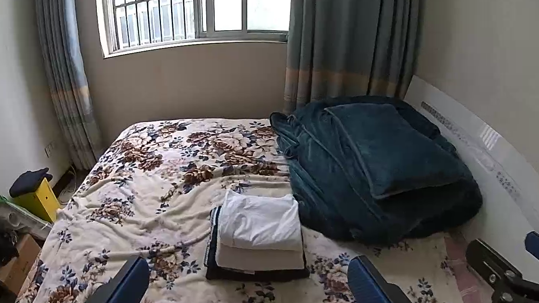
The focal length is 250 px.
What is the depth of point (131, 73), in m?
1.40
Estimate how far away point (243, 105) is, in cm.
153.6
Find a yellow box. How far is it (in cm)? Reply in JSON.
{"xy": [42, 201], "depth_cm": 106.5}
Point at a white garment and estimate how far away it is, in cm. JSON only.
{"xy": [252, 221], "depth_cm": 64.6}
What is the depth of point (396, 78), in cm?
122.4
